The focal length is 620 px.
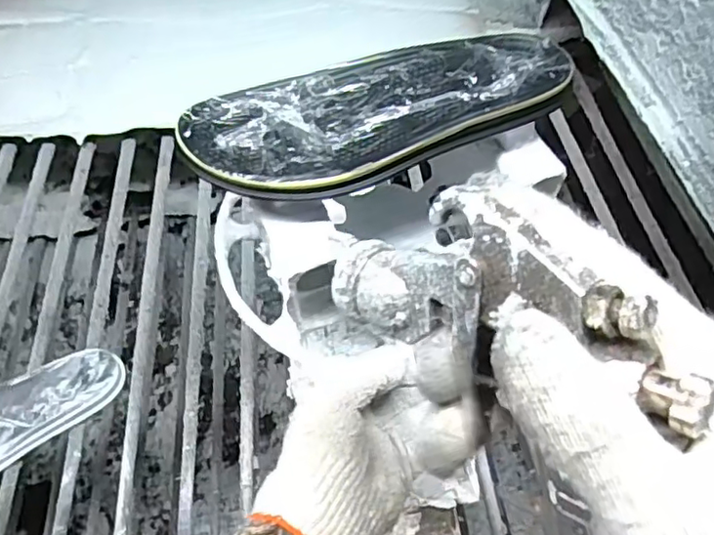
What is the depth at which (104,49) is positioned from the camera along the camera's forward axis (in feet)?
3.475

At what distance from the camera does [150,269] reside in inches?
34.38

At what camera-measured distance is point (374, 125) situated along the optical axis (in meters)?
0.400

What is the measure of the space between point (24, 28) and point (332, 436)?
3.557 feet

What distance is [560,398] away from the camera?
0.157m

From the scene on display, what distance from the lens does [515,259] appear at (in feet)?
0.596

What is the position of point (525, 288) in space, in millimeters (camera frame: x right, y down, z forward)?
(49, 6, 182)

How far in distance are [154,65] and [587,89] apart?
29.01 inches

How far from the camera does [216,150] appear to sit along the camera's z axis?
0.389 metres

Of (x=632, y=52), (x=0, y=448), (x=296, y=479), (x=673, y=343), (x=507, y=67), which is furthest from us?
(x=632, y=52)

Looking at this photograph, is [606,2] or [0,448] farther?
[606,2]

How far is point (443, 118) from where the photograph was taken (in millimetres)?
402

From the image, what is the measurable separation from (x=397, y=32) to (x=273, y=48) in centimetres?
21.6

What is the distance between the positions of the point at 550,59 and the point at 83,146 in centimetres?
81.9

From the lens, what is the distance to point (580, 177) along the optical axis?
94.6cm

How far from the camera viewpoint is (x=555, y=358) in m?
0.159

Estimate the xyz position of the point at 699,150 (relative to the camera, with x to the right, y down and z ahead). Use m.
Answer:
(0.390, -0.133, 0.707)

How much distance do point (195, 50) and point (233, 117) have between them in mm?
736

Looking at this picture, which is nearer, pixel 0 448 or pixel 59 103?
pixel 0 448

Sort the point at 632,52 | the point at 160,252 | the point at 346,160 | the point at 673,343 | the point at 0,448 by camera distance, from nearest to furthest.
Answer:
the point at 673,343, the point at 346,160, the point at 0,448, the point at 632,52, the point at 160,252

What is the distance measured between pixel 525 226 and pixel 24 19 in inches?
47.70

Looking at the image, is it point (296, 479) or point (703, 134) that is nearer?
point (296, 479)

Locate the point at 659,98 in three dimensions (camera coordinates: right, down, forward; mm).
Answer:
(374, -209, 768)
